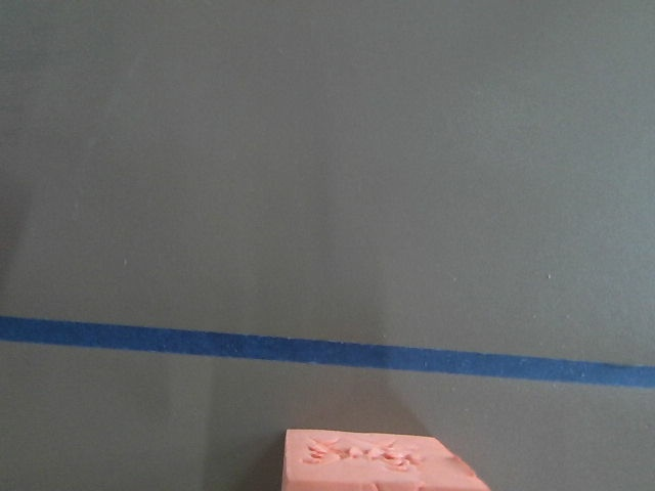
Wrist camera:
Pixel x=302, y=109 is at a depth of 0.22 m.
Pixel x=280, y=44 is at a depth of 0.22 m.
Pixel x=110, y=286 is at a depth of 0.20 m.
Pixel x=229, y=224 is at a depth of 0.21 m.
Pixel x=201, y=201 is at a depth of 0.21 m.
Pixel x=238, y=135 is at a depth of 0.22 m.
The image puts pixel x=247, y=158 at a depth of 0.22 m.
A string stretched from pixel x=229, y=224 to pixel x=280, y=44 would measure 0.09 m.
